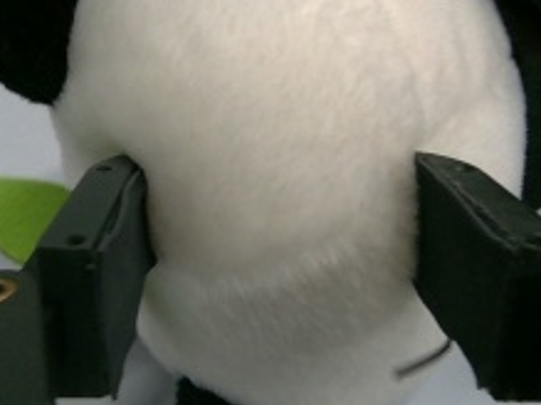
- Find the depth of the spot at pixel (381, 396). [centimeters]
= 14.3
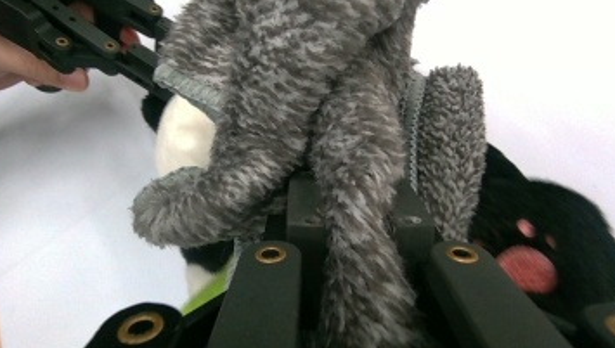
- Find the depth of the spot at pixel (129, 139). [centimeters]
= 31.2
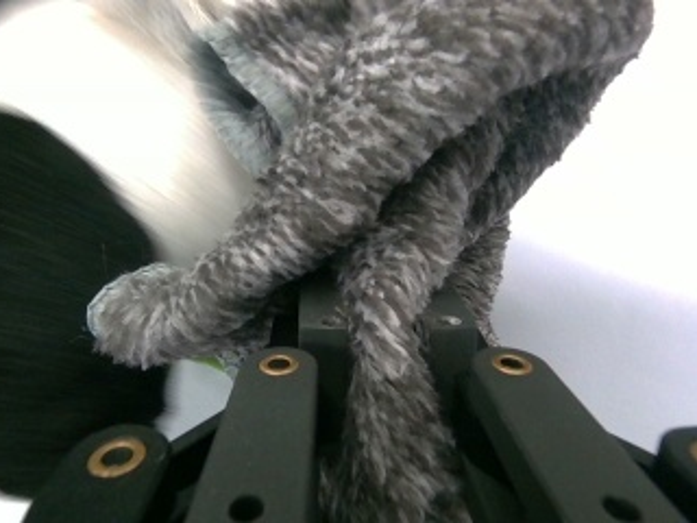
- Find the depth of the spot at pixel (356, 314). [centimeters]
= 8.2
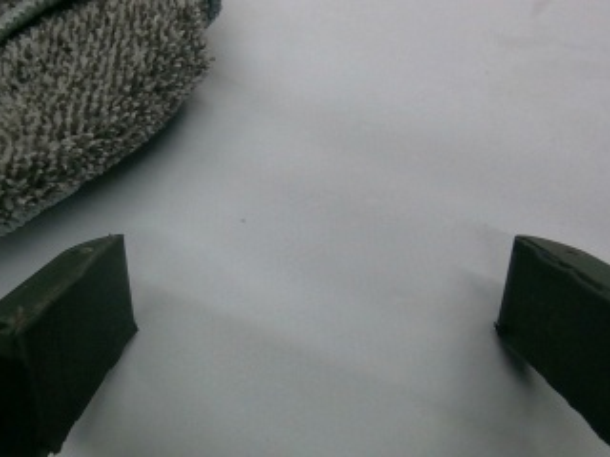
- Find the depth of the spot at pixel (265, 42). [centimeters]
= 14.6
